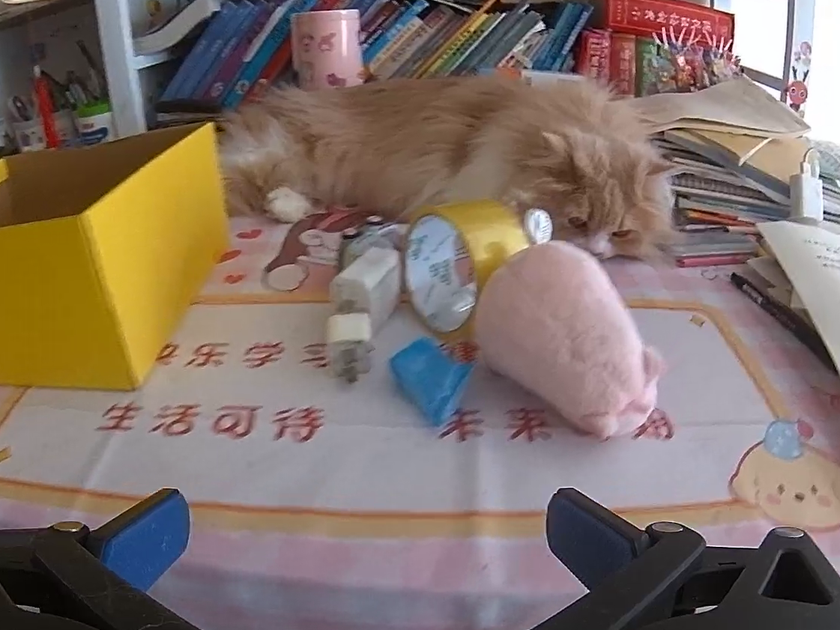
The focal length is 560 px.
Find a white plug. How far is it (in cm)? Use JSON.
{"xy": [368, 294], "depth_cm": 33.8}
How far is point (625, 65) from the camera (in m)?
0.68
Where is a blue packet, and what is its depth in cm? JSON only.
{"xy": [430, 383], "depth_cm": 29.3}
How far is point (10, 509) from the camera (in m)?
0.25
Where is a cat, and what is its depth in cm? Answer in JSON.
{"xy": [445, 146], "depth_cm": 50.3}
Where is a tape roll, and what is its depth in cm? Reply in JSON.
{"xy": [453, 267], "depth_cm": 38.6}
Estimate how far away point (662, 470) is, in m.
0.26
